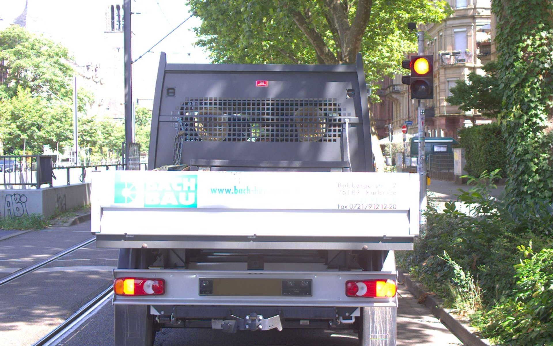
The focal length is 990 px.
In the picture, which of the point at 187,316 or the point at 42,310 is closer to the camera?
the point at 187,316

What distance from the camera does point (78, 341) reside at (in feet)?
26.3

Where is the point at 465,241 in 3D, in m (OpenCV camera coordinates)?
(2.12, 0.79, 10.96)

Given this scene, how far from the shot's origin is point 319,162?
28.3 ft

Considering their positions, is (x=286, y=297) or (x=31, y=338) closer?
(x=286, y=297)

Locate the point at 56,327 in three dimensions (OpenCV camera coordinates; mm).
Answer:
(-1908, 1377, 8645)

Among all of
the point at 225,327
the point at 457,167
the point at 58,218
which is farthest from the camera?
the point at 457,167

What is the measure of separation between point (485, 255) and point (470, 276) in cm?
189

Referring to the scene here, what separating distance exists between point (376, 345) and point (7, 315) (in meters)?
3.99

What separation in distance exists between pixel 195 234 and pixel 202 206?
0.61 feet

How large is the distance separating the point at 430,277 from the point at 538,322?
13.0ft

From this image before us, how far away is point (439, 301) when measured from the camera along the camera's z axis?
31.8 ft

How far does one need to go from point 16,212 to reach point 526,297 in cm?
1528

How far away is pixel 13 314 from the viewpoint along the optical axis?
924cm

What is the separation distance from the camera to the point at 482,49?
78.7m

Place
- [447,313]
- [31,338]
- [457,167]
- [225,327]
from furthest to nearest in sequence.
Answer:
[457,167]
[447,313]
[31,338]
[225,327]

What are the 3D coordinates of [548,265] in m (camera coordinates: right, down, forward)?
(2.06, 0.72, 7.41)

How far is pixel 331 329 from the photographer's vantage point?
291 inches

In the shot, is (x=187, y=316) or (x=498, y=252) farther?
(x=498, y=252)

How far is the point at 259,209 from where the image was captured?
246 inches

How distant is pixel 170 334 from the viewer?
7.62 m

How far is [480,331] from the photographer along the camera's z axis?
807cm

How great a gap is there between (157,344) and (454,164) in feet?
153
